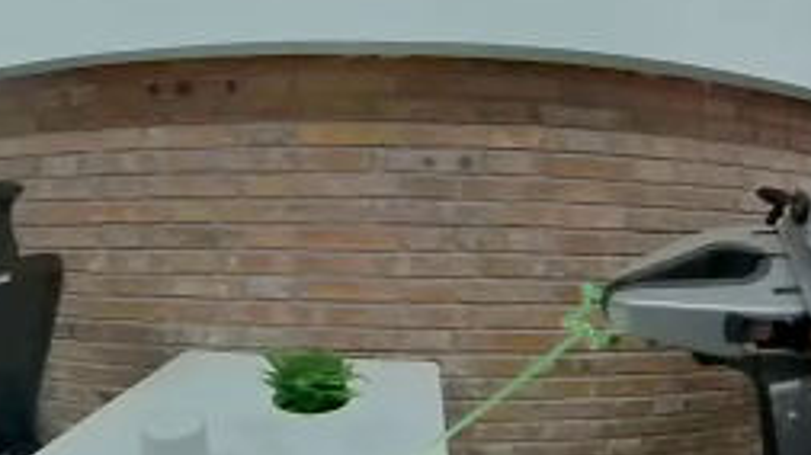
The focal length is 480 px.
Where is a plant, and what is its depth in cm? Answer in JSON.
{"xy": [312, 382], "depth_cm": 63.3}
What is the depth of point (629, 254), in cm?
108.5
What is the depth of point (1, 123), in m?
1.090
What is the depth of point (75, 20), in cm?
92.1
